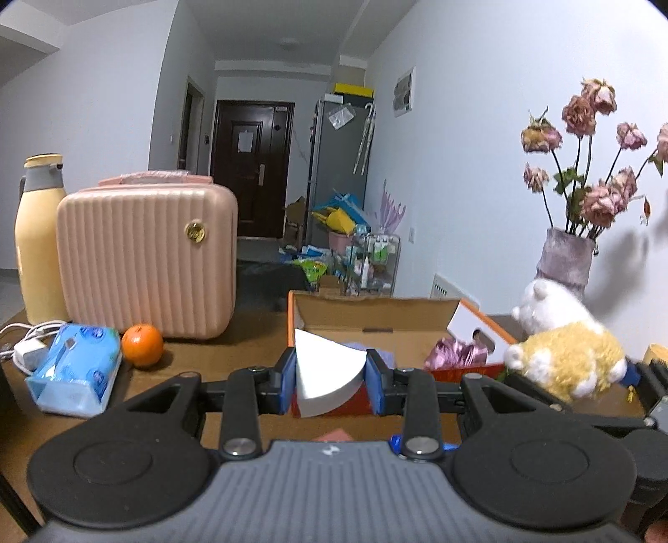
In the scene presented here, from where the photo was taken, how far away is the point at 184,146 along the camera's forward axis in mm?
3295

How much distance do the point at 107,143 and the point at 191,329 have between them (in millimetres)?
2633

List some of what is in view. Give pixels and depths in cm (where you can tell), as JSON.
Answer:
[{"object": "charger", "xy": [29, 351]}, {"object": "smooth white wedge-shaped sponge", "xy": [326, 376], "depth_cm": 13.1}, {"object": "yellow bottle", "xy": [36, 247]}, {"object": "pink case", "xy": [146, 259], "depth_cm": 39.1}, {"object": "open cardboard box", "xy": [376, 322], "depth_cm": 56.0}]

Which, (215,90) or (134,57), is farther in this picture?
(215,90)

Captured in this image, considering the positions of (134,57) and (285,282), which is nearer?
(285,282)

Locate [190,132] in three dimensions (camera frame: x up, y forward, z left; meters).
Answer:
(1.891, 3.405, 1.833)

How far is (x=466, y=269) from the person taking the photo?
1.331 meters

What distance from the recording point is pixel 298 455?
0.057m

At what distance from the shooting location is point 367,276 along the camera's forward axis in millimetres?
2176

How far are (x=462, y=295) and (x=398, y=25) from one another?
245.6 cm

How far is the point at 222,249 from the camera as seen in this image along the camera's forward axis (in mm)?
418

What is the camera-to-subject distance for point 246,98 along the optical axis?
399.2 centimetres

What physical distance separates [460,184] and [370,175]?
1.609 meters

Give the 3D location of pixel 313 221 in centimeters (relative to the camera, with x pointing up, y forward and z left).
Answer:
(55.6, 298.0, 18.7)

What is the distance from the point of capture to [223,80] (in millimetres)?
3799

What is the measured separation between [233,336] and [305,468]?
475 millimetres

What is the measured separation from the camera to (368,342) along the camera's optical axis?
20.67 inches
